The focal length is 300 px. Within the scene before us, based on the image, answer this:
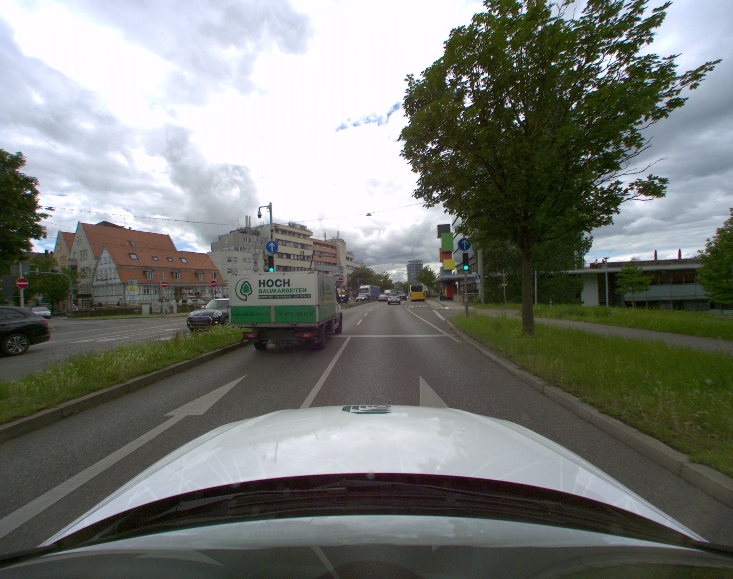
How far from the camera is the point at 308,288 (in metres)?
6.41

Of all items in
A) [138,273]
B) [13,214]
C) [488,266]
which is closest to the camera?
[13,214]

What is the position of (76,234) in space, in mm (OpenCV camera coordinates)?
(-56606, -10574, 57327)

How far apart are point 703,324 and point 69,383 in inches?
571

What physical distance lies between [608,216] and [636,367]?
208 inches

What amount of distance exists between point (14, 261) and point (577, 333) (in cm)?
2840

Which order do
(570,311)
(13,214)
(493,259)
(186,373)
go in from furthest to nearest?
(493,259) > (13,214) > (570,311) > (186,373)

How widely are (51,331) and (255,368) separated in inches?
315

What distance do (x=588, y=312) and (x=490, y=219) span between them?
1080 cm

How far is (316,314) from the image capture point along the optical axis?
22.4 ft

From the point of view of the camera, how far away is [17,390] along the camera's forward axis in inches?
166

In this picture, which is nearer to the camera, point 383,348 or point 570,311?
point 383,348

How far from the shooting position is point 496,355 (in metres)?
6.59

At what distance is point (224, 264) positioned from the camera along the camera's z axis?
73.0m

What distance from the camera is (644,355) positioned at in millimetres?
5115

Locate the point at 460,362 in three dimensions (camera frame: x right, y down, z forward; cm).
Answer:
(207, 159, 659)

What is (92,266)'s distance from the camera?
54.0m

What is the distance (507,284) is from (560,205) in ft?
70.9

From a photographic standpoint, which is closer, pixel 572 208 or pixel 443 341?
pixel 572 208

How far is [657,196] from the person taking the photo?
6941mm

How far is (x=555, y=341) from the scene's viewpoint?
7.04 meters

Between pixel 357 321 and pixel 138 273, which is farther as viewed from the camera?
pixel 138 273

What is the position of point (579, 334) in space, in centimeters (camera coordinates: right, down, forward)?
(507, 107, 716)
